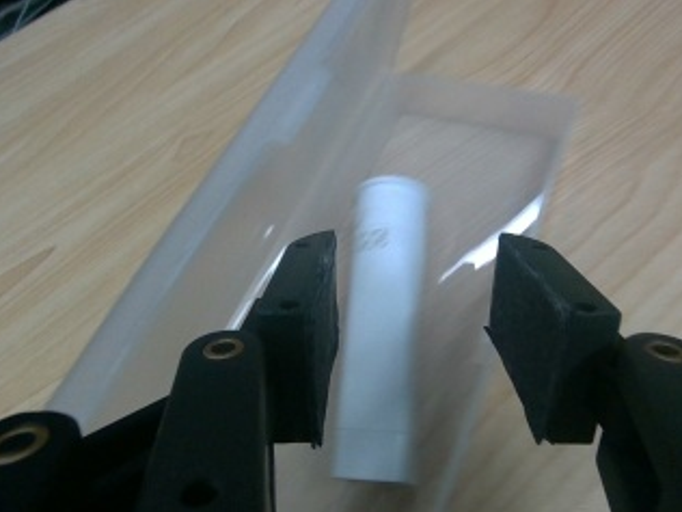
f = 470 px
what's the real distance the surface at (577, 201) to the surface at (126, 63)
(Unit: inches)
roughly 9.9 in
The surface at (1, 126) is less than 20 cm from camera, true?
Nope.
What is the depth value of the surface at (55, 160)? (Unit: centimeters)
It's roughly 24.4 cm from the lens.
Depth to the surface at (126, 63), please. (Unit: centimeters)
Around 27.3 cm.
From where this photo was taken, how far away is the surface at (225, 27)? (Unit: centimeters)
It's roughly 26.8 cm from the lens.
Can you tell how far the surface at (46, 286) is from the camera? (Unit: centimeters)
Around 20.3 cm.
